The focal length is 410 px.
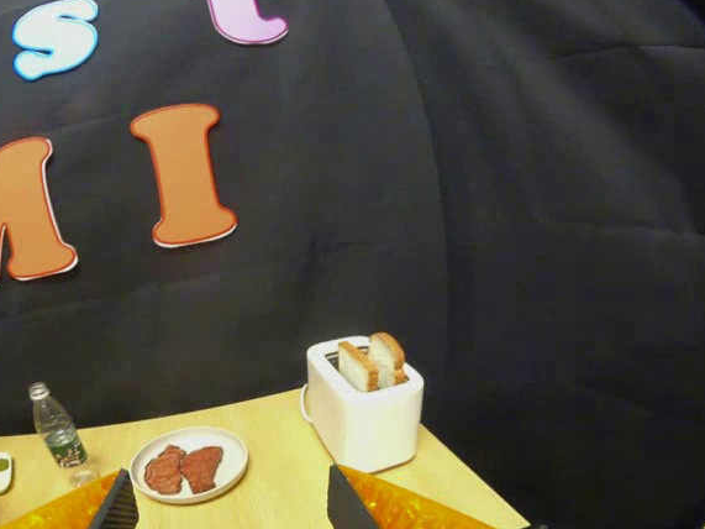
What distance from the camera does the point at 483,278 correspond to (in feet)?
2.696

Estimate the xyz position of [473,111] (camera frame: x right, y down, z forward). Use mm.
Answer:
(275, -353, 748)

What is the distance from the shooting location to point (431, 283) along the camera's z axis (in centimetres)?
92.7

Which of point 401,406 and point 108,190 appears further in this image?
point 108,190

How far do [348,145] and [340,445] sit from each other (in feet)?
2.066

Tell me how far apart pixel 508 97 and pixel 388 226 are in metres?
0.415

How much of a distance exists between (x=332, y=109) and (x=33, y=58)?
0.625 m

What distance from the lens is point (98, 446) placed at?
571 millimetres

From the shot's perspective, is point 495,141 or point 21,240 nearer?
point 21,240

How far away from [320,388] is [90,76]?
770mm

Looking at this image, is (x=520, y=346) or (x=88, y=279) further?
(x=520, y=346)

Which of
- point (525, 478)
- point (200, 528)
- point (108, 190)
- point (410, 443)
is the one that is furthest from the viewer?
point (525, 478)

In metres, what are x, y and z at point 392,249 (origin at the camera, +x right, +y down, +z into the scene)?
(0.088, -0.038, 0.869)

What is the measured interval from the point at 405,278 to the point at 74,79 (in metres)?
0.838

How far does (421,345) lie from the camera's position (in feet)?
3.122

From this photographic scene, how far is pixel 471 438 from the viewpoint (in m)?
0.868

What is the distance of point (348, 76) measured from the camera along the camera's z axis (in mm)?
766

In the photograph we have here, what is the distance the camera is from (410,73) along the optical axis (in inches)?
32.51

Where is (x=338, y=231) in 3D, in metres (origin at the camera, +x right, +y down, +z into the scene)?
(-0.026, -0.075, 0.814)

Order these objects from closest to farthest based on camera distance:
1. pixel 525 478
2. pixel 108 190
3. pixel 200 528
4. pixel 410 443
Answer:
pixel 200 528 → pixel 410 443 → pixel 108 190 → pixel 525 478

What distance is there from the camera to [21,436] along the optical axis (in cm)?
56.2

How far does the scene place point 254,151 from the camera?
717 millimetres

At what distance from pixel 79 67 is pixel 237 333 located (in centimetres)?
70.1
